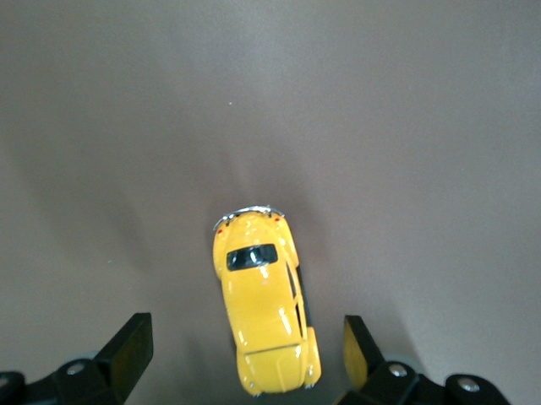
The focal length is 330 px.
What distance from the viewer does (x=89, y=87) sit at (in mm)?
190

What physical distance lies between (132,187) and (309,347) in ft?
0.46

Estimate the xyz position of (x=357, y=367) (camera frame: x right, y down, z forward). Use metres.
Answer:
(0.032, 0.062, 0.123)

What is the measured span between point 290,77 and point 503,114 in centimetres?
12.5

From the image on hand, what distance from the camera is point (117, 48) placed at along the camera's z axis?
188 millimetres

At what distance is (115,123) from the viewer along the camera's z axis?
0.627 feet

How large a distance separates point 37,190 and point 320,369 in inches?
8.09

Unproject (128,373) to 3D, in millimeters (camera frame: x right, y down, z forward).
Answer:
(-56, 65, 125)

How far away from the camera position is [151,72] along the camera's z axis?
18.9 centimetres

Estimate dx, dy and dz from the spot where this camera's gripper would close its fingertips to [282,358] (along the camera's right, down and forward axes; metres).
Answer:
(0.016, 0.024, 0.013)

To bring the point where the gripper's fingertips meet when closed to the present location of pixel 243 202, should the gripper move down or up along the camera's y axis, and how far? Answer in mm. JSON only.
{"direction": "up", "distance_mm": 61}

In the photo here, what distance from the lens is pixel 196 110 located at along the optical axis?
19.0cm

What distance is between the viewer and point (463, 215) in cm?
19.3

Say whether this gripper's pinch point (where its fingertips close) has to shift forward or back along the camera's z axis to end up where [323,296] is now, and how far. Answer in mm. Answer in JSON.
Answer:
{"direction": "forward", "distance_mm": 36}

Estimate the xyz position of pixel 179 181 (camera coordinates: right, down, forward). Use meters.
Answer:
(-0.055, -0.013, 0.194)

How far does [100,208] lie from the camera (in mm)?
195

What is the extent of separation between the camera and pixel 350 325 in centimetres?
13.7

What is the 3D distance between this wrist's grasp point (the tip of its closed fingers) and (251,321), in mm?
9

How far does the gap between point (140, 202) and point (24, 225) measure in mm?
73

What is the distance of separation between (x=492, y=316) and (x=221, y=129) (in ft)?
0.65

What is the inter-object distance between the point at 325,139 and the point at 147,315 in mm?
131

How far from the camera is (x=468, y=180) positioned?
19.1 centimetres
